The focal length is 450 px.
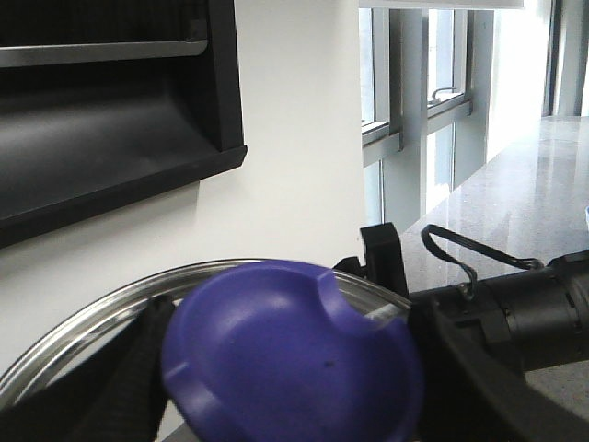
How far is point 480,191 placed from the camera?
125.0 centimetres

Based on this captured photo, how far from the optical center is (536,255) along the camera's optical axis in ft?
2.861

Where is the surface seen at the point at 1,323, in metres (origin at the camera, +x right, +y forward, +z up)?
(-0.235, 0.367, -0.097)

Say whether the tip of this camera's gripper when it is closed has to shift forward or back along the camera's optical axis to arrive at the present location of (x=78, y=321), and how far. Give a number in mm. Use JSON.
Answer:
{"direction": "forward", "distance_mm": 50}

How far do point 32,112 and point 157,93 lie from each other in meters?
0.119

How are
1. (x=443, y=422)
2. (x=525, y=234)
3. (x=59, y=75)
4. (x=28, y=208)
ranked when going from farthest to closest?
(x=525, y=234) > (x=59, y=75) > (x=28, y=208) > (x=443, y=422)

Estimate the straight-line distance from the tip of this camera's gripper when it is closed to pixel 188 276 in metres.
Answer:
0.092

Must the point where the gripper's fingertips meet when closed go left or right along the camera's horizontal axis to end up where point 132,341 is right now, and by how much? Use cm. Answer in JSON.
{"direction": "left", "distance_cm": 3.0}

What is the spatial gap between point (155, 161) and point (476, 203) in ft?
3.158

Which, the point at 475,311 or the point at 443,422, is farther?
the point at 475,311

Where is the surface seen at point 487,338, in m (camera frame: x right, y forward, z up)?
(0.103, 0.244, -0.072)

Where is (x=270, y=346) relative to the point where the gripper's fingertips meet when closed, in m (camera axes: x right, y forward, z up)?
(-0.006, 0.000, -0.004)

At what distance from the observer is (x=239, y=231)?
0.585 m

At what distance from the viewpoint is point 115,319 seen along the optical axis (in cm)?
17.4

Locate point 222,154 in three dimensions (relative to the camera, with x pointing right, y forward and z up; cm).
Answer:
(-7.2, 45.1, 4.8)

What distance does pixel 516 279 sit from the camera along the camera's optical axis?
0.266 m

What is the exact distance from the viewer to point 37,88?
1.157ft

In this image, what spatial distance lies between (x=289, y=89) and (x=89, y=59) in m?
0.317

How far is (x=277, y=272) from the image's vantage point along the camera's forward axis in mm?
130

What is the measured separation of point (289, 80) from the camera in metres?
0.618

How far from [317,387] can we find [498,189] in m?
1.276

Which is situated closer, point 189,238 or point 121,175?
point 121,175

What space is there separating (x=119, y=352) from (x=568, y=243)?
101.3 cm

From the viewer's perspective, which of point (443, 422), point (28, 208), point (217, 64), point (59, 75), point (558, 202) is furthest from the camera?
point (558, 202)

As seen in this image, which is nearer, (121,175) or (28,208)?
(28,208)

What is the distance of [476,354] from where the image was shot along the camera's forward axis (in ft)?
0.286

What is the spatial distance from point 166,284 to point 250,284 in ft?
0.252
